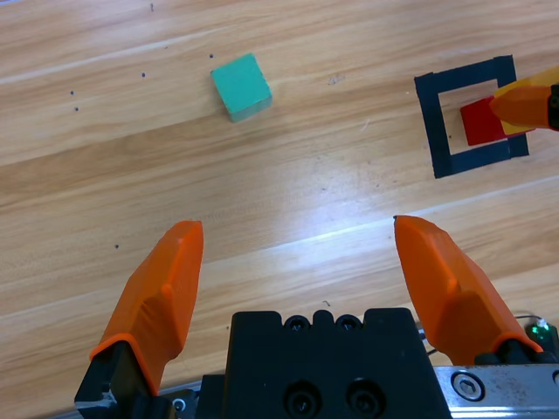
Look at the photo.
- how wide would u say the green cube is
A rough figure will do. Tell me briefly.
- Roughly 0.04 meters.
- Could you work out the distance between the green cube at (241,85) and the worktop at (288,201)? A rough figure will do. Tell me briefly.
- Best guess: 0.12 meters.
